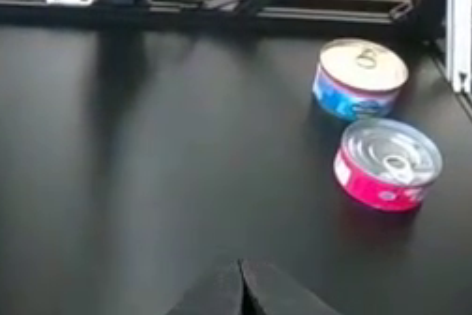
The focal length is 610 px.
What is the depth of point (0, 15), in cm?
66.5
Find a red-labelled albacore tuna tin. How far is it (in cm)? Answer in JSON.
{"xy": [390, 158], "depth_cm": 51.4}
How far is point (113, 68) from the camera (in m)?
0.618
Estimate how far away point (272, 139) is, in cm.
56.5
